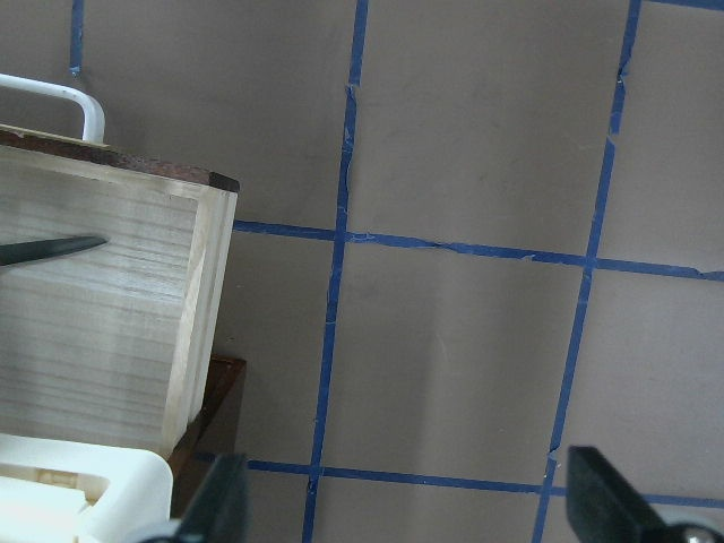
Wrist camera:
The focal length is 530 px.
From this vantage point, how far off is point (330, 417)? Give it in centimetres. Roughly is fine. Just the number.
52
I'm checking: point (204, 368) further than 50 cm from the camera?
nope
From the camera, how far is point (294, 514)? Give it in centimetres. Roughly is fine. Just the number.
54
